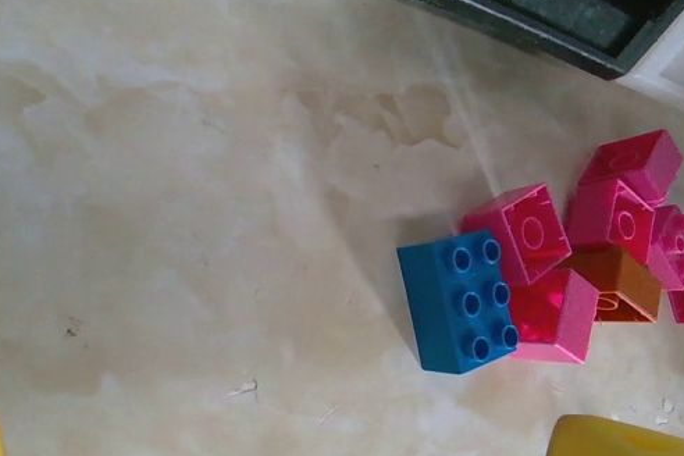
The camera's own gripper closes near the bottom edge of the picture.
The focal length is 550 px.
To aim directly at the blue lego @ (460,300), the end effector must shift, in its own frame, down.
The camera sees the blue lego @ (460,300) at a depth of 19.1 cm.
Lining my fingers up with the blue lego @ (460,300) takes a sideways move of 6.5 cm right.
